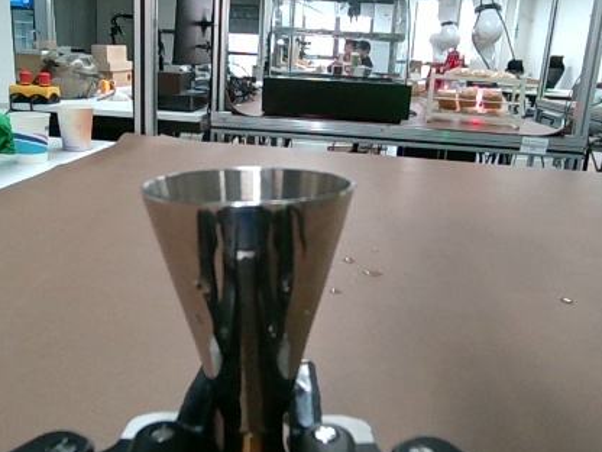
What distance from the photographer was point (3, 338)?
387 millimetres

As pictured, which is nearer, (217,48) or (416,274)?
(416,274)

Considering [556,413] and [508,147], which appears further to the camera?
[508,147]

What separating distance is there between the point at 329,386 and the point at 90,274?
0.257m

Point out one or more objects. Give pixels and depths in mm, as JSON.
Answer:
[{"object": "metal cup", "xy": [245, 265], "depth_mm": 106}]

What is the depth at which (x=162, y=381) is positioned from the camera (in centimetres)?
35.0

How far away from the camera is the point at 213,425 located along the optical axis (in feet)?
0.448

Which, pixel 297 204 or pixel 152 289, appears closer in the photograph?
pixel 297 204

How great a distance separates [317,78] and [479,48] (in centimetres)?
92.8

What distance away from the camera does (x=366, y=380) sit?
367mm

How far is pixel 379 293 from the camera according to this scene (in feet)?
1.652

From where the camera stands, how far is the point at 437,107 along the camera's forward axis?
2046 mm

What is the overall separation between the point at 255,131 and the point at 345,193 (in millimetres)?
1675

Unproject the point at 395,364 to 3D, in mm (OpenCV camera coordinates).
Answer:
(65, 94, 390)

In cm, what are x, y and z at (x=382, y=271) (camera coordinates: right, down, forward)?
(8.0, 4.4, 55.5)

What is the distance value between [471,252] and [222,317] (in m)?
0.551

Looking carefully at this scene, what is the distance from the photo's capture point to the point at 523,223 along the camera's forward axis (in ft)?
2.453

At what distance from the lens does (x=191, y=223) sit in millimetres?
104
